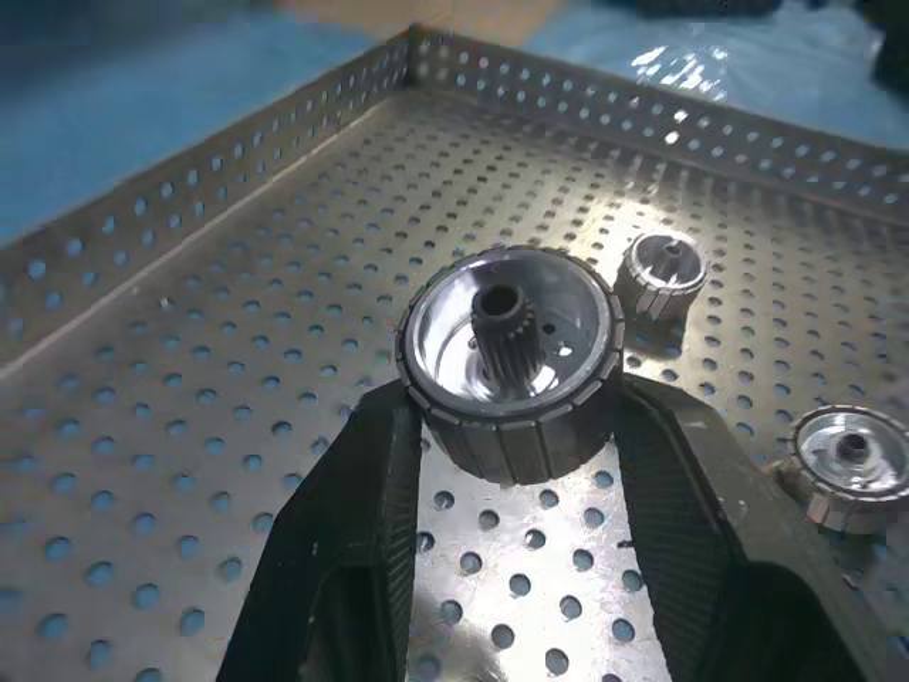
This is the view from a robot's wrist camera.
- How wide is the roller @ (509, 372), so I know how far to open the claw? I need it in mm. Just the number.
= 37
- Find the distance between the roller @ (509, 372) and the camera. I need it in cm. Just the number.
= 9.4
